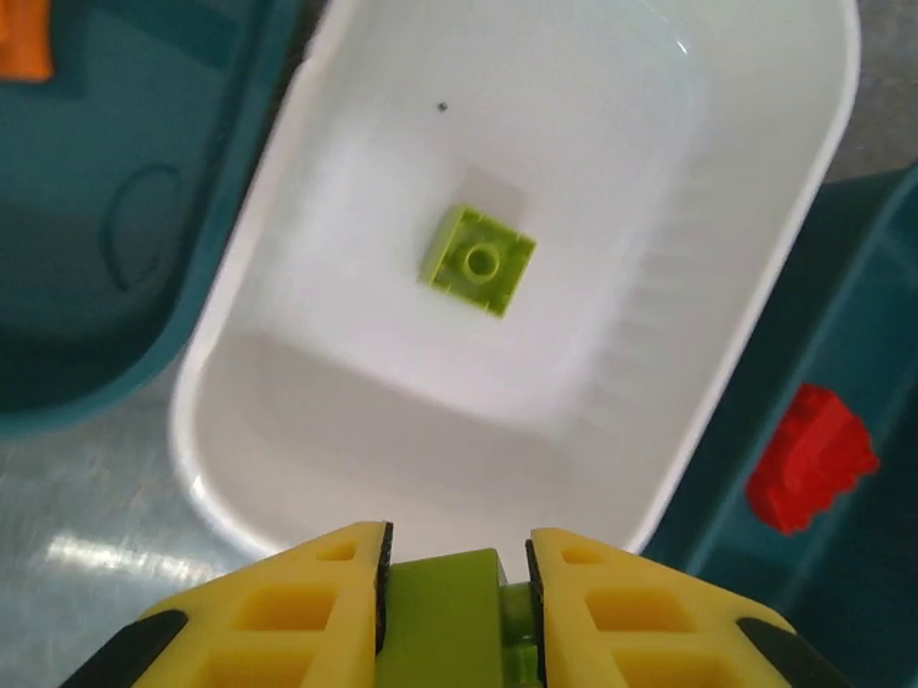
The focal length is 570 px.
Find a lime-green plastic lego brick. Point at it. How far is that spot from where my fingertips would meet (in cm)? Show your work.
Where the fingertips would meet: pixel (459, 553), depth ≈ 9.4 cm
Lime-green plastic lego brick: pixel (476, 261), depth ≈ 20.7 cm
Forward = object depth - fingertip depth = 20.7 - 9.4 = 11.3 cm
Right of the fingertips ≈ 0.8 cm
Down from the fingertips ≈ -6.5 cm
Total distance = √(forward² + right² + down²) = √(11.3² + 0.8² + (-6.5)²) = 13.1 cm
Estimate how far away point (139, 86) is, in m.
0.18
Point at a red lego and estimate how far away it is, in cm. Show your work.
Position in the image: (818, 455)
Edges: (755, 512), (852, 414)
Size in pixels = √((852 - 755)² + (512 - 414)²) = 138 px
Real size ≈ 6.7 cm
Depth = focal length × real size / size in pixels = 570 × 6.7 / 138 = 27.7 cm
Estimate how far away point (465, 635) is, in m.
0.08
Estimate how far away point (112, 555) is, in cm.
21.0
